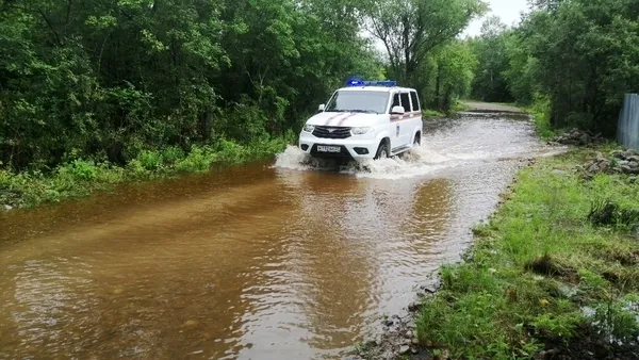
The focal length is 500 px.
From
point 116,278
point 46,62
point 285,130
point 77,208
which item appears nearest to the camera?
point 116,278

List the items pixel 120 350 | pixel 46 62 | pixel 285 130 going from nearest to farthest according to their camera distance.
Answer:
pixel 120 350 < pixel 46 62 < pixel 285 130

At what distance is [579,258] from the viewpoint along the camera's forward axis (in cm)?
560

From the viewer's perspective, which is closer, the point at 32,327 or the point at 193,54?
the point at 32,327

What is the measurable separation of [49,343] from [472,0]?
134 ft

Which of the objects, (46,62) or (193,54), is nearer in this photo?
(46,62)

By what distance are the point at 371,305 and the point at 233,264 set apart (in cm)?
178

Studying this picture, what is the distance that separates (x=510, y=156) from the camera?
50.7 ft

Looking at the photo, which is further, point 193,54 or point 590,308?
point 193,54

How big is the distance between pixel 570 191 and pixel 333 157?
16.3ft

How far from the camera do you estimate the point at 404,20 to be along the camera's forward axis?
125ft

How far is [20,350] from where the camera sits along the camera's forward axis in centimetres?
379

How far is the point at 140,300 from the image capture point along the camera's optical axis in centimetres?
469

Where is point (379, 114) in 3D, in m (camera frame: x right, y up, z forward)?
(1.46, 1.59, 12.13)

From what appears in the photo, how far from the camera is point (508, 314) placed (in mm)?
4277

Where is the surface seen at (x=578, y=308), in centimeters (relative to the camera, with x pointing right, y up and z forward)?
(233, -115, 448)

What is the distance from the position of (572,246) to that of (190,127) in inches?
388

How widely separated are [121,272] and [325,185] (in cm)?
543

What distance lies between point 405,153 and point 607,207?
291 inches

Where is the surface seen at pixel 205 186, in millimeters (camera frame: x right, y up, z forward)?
(-2300, -139, 10016)

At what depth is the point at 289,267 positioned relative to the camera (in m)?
5.67

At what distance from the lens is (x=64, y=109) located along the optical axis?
10.2 metres

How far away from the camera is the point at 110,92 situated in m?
10.9
